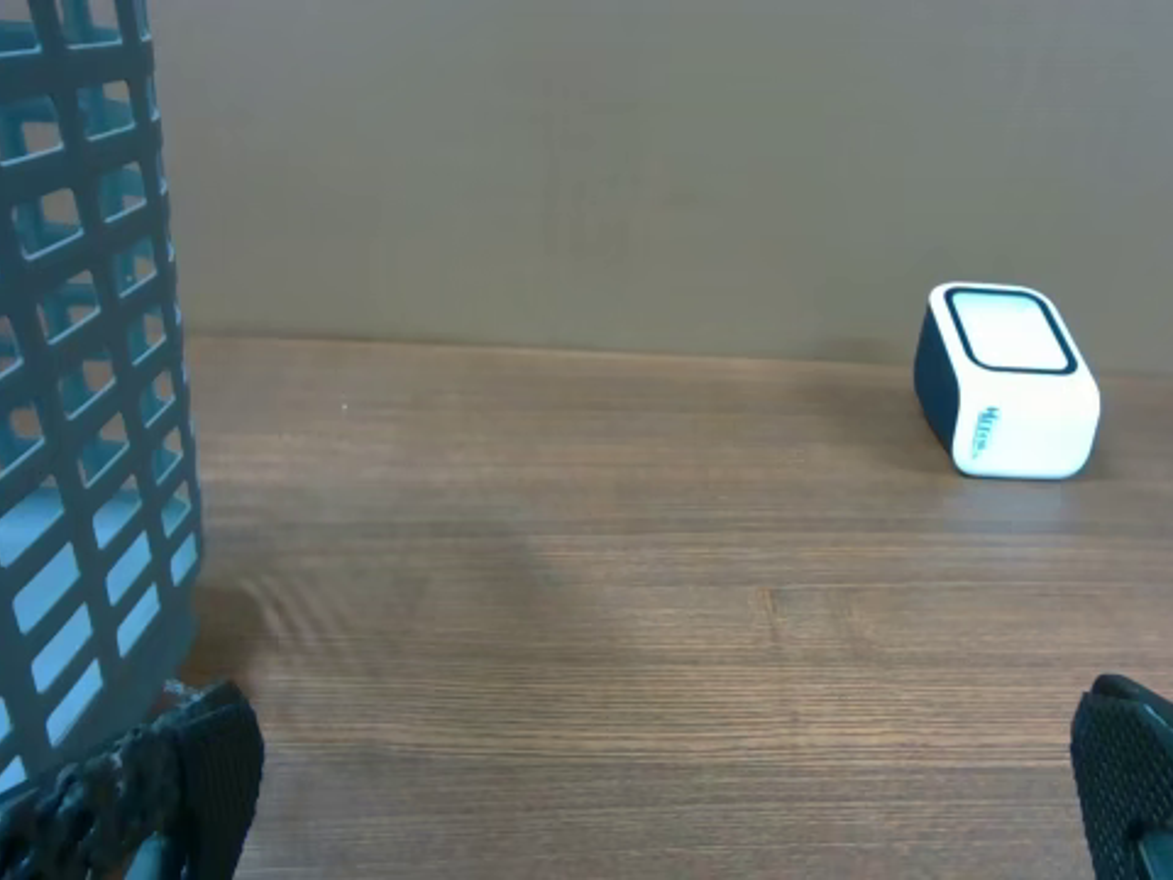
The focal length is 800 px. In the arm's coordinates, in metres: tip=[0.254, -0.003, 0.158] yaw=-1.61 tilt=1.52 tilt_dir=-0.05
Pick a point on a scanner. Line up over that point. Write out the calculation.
Scanner: pixel (1010, 385)
Spot straight below the gripper: below the image
Gap right in the image: about 0.209 m
Gap up in the image: about 0.361 m
Image right, in the arm's axes = (cos(yaw), sin(yaw)) = (cos(-1.61), sin(-1.61)) = (-0.039, -0.999)
Image up, in the arm's axes = (-sin(yaw), cos(yaw)) = (0.999, -0.039)
Move = gap right * image right + gap up * image up = 0.209 * (-0.039, -0.999) + 0.361 * (0.999, -0.039) = (0.352, -0.223) m
New position = tip + move = (0.254, -0.003) + (0.352, -0.223) = (0.606, -0.226) m
Distance to move = sqrt(0.352^2 + (-0.223)^2) = 0.417 m
Lined up to begin with (within 0.02 m)? 0.417 >= 0.02, so no
